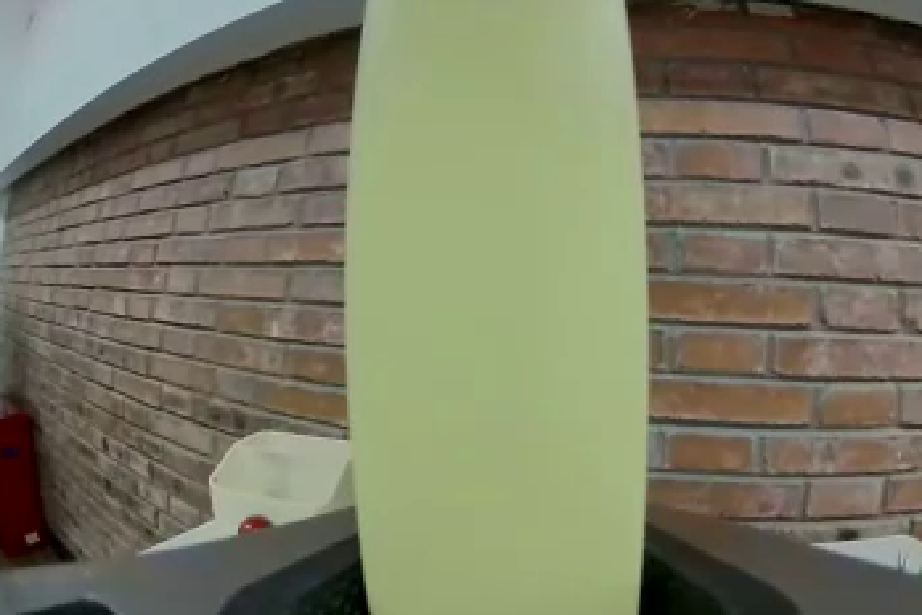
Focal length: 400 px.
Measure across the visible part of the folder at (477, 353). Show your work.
Physical span: about 4.7 cm
Edge pixels: (348, 353), (647, 353)
Span in pixels = 647 - 348 = 299 px
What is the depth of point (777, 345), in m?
0.416
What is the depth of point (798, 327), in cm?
41.2
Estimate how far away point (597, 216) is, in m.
0.059
